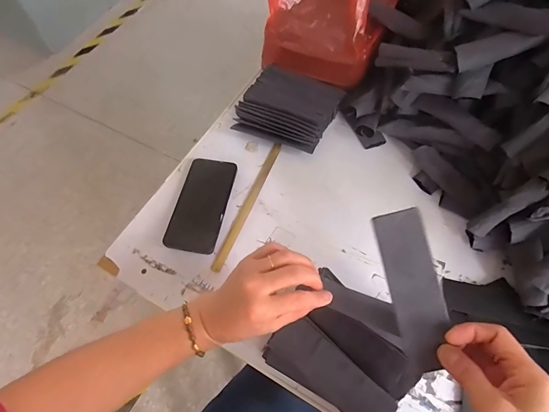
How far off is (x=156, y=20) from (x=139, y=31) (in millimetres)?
141

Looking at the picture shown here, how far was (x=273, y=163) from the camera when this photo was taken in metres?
0.61

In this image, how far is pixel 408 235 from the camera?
0.33 m

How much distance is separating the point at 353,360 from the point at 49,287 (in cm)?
131.8

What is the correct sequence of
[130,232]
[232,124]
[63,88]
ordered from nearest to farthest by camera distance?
[130,232]
[232,124]
[63,88]

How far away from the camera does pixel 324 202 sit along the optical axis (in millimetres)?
577

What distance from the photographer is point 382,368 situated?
408 millimetres

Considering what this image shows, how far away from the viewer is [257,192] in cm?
58.1

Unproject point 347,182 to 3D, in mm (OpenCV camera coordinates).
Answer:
(122, -39, 593)

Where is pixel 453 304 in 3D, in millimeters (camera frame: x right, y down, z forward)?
(244, 134, 485)

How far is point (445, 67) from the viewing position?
50.6 centimetres

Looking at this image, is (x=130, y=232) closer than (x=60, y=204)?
Yes

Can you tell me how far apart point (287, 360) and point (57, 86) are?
208.9cm

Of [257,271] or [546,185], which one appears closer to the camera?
[257,271]

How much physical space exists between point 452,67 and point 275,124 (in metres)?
0.28

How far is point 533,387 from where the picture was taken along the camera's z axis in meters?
0.27

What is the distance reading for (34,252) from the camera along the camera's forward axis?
4.694ft

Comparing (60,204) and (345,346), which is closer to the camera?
(345,346)

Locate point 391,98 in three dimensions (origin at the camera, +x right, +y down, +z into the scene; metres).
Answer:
(0.189, -0.174, 0.571)

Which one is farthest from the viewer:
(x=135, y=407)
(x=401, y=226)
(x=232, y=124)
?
(x=135, y=407)

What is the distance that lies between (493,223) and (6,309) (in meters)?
1.57

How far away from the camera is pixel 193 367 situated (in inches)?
46.67

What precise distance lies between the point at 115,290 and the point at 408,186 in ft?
3.73
